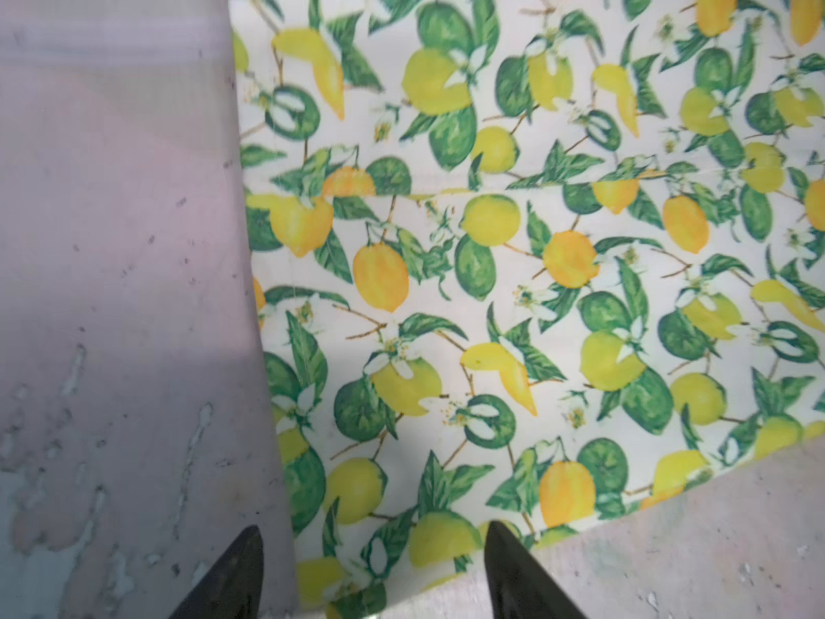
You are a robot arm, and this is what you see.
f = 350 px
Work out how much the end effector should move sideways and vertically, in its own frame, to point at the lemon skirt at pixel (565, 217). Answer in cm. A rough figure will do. 8 cm to the right, then 6 cm up
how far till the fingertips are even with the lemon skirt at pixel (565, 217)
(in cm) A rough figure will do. 9 cm
